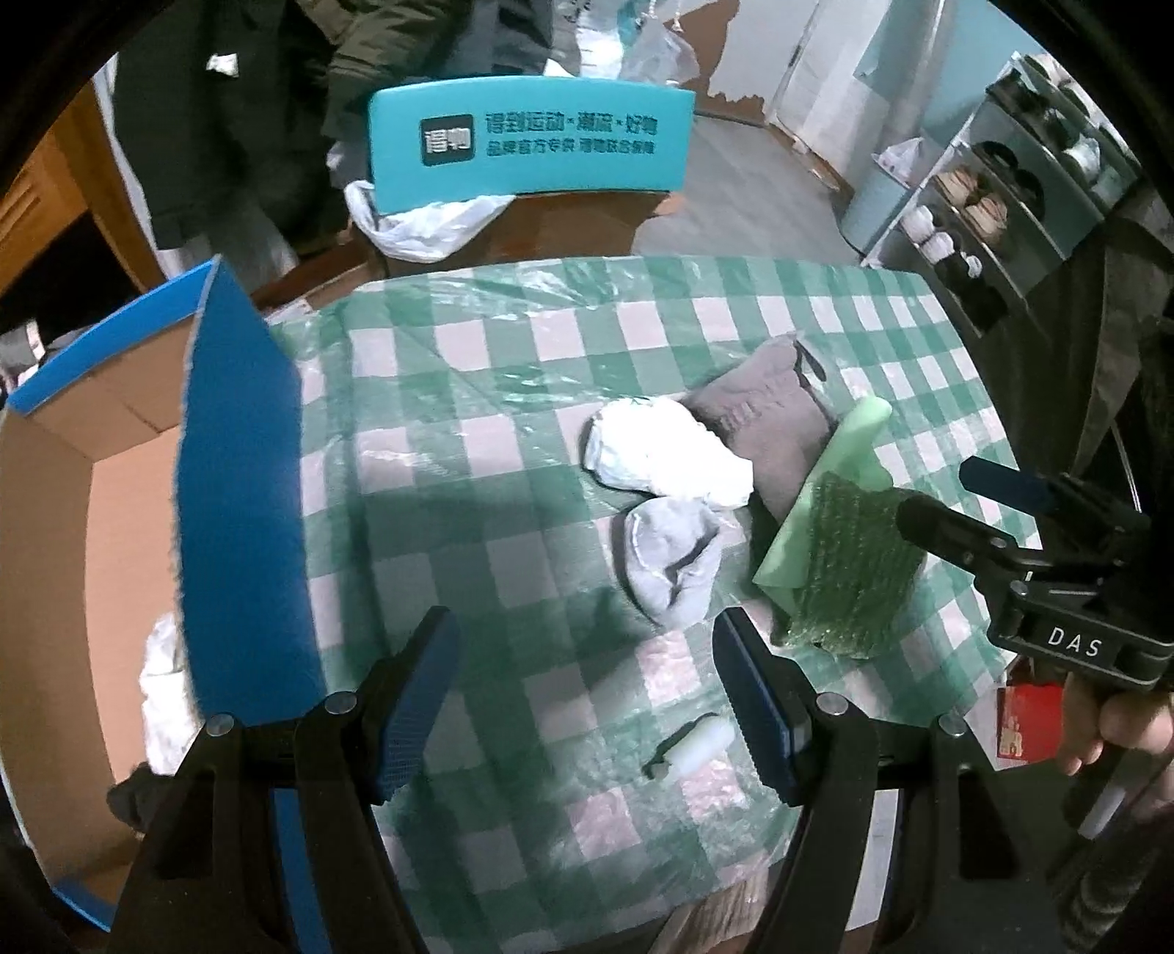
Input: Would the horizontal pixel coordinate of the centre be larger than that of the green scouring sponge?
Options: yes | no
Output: no
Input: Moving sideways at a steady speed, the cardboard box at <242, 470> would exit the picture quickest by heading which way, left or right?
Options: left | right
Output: left
